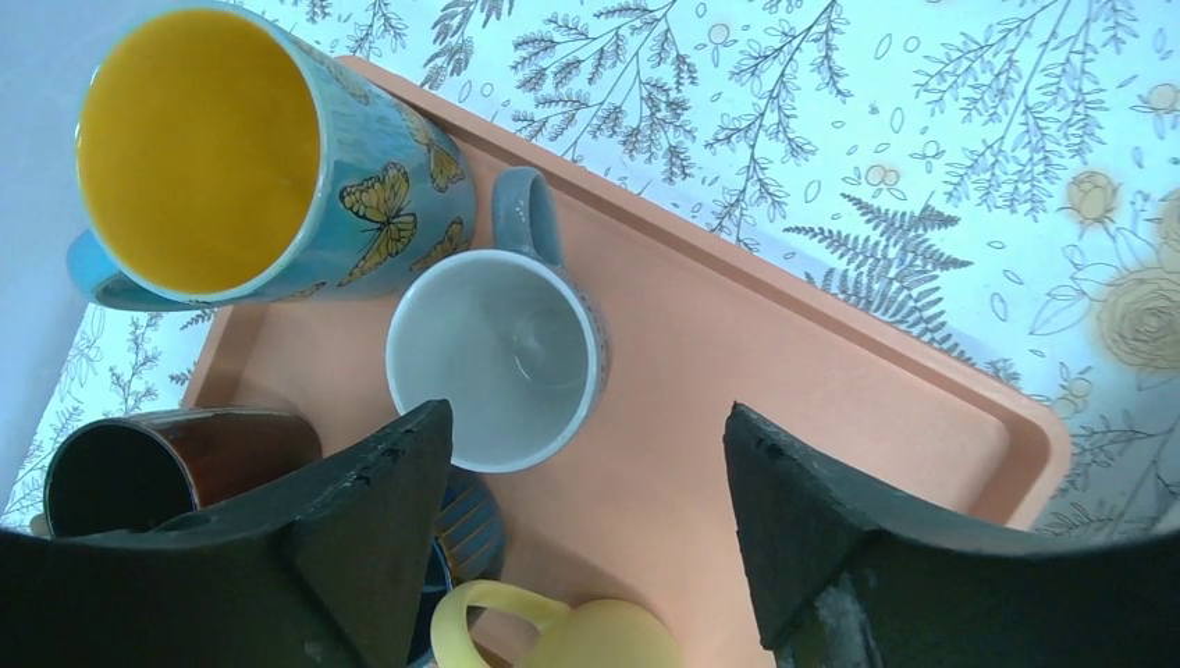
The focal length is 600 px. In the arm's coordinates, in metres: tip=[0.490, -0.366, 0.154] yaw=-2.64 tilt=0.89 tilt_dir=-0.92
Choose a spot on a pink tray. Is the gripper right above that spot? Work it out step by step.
Pink tray: pixel (779, 375)
Where the gripper would land: (636, 383)
Error right in the picture ≈ 0.061 m
Error up in the picture ≈ 0.004 m
Picture right, in the arm's axes = (cos(yaw), sin(yaw)) = (cos(-2.64), sin(-2.64)) = (-0.877, -0.481)
Picture up, in the arm's axes = (-sin(yaw), cos(yaw)) = (0.481, -0.877)
Move = error right × picture right + error up × picture up = 0.061 × (-0.877, -0.481) + 0.004 × (0.481, -0.877) = (-0.052, -0.033) m
Target = tip + move = (0.490, -0.366) + (-0.052, -0.033) = (0.438, -0.399) m
Distance to move = √((-0.052)² + (-0.033)²) = 0.062 m
Lined up (within 0.02 m)? 0.062 ≥ 0.02, so no
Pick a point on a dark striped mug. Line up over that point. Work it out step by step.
Dark striped mug: pixel (465, 522)
Where the gripper would land: (636, 383)
Error right in the picture ≈ -0.064 m
Error up in the picture ≈ -0.054 m
Picture right, in the arm's axes = (cos(yaw), sin(yaw)) = (cos(-2.64), sin(-2.64)) = (-0.877, -0.481)
Picture up, in the arm's axes = (-sin(yaw), cos(yaw)) = (0.481, -0.877)
Move = error right × picture right + error up × picture up = -0.064 × (-0.877, -0.481) + (-0.054) × (0.481, -0.877) = (0.030, 0.078) m
Target = tip + move = (0.490, -0.366) + (0.030, 0.078) = (0.520, -0.288) m
Distance to move = √(0.030² + 0.078²) = 0.084 m
Lined up already (within 0.02 m)? 0.084 ≥ 0.02, so no
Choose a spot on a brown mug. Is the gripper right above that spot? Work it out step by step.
Brown mug: pixel (120, 473)
Where the gripper would land: (636, 383)
Error right in the picture ≈ -0.192 m
Error up in the picture ≈ -0.033 m
Picture right, in the arm's axes = (cos(yaw), sin(yaw)) = (cos(-2.64), sin(-2.64)) = (-0.877, -0.481)
Picture up, in the arm's axes = (-sin(yaw), cos(yaw)) = (0.481, -0.877)
Move = error right × picture right + error up × picture up = -0.192 × (-0.877, -0.481) + (-0.033) × (0.481, -0.877) = (0.153, 0.121) m
Target = tip + move = (0.490, -0.366) + (0.153, 0.121) = (0.643, -0.245) m
Distance to move = √(0.153² + 0.121²) = 0.195 m
Lined up (within 0.02 m)? 0.195 ≥ 0.02, so no
